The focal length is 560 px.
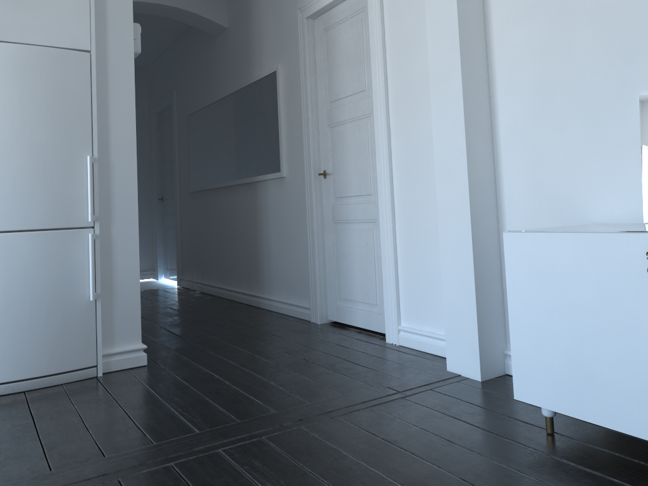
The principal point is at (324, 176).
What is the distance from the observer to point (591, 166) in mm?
2384

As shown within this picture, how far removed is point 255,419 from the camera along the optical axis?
2294mm

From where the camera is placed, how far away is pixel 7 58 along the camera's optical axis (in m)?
2.91

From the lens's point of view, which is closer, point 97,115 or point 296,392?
point 296,392

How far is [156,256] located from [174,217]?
2.67 feet

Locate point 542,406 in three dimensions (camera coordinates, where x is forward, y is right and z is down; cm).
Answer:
(195, 76, 80)

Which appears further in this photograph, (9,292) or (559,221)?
(9,292)

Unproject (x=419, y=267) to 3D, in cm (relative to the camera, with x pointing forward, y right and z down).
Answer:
(330, 56, 54)

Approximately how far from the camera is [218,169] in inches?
231

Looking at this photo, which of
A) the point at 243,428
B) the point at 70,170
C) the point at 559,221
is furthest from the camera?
the point at 70,170

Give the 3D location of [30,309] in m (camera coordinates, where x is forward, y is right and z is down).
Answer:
(2.87, -1.51, 0.69)

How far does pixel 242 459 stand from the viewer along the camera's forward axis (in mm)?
1928

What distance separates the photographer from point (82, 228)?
3100 millimetres

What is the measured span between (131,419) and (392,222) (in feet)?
5.95

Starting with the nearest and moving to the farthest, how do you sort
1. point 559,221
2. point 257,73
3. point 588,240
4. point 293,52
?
1. point 588,240
2. point 559,221
3. point 293,52
4. point 257,73

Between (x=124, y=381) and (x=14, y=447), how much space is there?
816mm

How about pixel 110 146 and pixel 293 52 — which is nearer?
pixel 110 146

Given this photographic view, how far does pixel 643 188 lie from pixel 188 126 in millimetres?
5368

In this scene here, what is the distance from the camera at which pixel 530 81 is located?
104 inches

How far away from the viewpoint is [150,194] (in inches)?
319

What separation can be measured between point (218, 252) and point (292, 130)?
2022 millimetres

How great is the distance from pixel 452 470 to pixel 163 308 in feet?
13.2

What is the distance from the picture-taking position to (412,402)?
7.94 feet
